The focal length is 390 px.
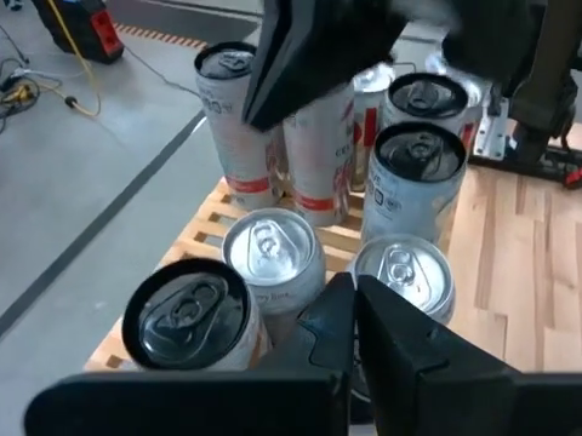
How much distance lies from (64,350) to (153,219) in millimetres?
605

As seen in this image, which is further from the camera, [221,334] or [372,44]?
[372,44]

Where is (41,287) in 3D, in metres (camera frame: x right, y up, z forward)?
(-0.964, -0.271, 1.581)

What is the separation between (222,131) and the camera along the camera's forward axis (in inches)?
13.03

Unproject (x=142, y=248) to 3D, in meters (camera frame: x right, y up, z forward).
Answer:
(-0.608, -0.128, 1.661)

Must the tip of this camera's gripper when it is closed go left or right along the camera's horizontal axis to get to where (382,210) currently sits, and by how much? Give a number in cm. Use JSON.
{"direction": "right", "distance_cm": 3.8}

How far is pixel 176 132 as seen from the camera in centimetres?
214.5

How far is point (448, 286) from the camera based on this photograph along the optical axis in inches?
8.15

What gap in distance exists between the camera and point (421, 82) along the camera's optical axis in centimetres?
27.1

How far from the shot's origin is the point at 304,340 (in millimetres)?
67

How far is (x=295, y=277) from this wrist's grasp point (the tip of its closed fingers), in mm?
112

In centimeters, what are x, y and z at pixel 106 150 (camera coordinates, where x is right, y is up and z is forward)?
(-94.9, 34.7, 209.0)

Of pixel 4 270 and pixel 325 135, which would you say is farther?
pixel 4 270

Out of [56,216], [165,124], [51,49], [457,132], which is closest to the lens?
[457,132]

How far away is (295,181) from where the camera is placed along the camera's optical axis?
348mm

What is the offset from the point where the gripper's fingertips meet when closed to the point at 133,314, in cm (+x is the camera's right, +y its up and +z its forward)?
(-8.5, -2.1, 6.4)

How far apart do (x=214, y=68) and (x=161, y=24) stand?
121.35 inches

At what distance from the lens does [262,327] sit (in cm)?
18.4

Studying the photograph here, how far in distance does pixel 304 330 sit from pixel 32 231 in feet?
6.690

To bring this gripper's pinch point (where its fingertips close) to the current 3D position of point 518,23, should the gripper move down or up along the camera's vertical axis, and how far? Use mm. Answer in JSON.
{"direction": "up", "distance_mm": 89}

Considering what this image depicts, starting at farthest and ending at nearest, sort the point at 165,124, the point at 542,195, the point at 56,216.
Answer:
the point at 165,124
the point at 56,216
the point at 542,195

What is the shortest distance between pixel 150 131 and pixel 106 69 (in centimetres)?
78.2

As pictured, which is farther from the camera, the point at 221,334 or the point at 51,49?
the point at 51,49

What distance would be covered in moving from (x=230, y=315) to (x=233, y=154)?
0.207 meters

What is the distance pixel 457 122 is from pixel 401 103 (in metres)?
0.039

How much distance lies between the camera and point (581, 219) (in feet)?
1.886

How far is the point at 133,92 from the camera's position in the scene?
7.947 ft
